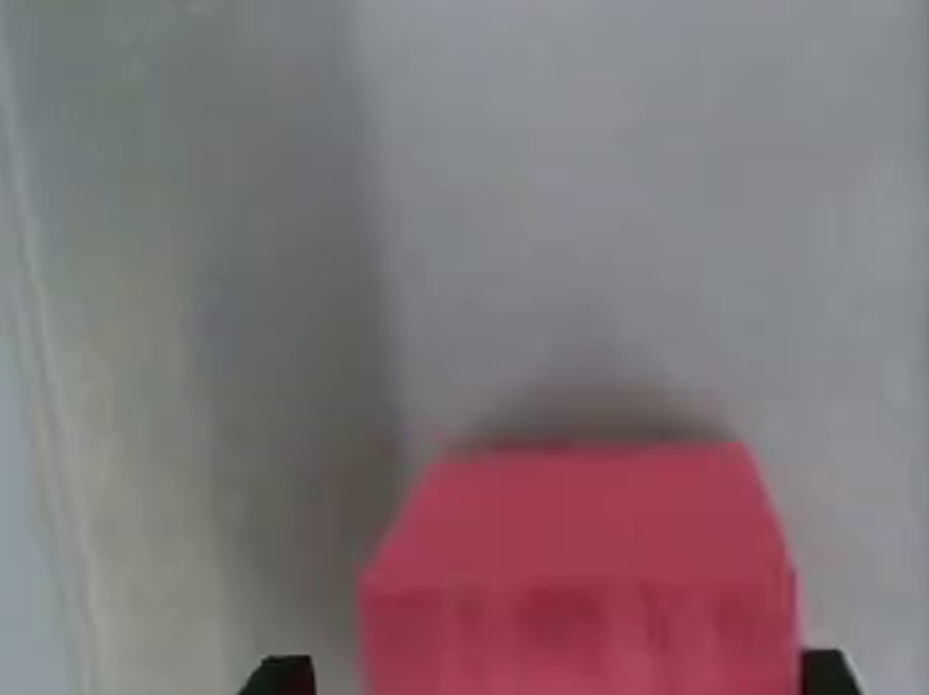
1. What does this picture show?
A blurry close-up shows a reddish-pink, angular object against a plain grey surface, with dark gripper tips at the bottom edge.
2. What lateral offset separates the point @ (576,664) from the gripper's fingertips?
right 0.3 centimetres
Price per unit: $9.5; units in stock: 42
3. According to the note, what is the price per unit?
The price per unit is $9.5.
